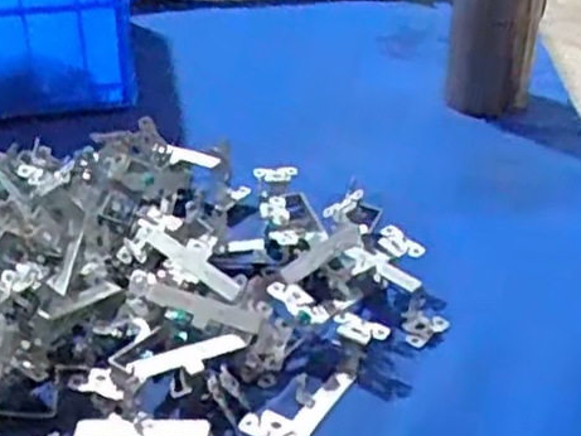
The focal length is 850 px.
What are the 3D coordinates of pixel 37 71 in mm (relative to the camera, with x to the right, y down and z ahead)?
(-225, -130, 736)

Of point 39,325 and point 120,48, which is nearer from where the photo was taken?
point 39,325

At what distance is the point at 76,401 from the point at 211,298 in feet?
0.339

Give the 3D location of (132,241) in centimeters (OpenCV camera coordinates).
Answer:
(-10.5, 1.6, 55.8)

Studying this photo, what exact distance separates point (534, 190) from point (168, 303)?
35.0 cm

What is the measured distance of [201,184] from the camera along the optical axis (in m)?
0.642

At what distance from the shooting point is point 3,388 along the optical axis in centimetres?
46.0

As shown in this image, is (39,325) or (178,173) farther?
(178,173)

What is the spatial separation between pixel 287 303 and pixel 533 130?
34.1cm

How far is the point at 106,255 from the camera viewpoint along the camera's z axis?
557mm

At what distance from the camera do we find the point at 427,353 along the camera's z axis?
0.527m

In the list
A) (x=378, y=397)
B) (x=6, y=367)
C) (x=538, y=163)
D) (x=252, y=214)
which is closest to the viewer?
(x=6, y=367)

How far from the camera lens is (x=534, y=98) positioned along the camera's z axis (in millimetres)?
815

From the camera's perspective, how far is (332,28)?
103.6 centimetres

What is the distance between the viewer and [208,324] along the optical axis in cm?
49.7

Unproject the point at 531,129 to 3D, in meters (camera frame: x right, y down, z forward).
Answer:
(0.207, -0.077, 0.760)

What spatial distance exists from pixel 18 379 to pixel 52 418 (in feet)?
0.097

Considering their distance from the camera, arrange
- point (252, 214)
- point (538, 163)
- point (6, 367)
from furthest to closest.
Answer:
point (538, 163) > point (252, 214) > point (6, 367)

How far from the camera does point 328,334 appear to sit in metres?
0.513

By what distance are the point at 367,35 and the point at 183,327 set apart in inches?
23.34

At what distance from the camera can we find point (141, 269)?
0.554 meters

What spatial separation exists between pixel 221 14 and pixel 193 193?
1.492ft

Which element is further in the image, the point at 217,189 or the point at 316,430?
the point at 217,189
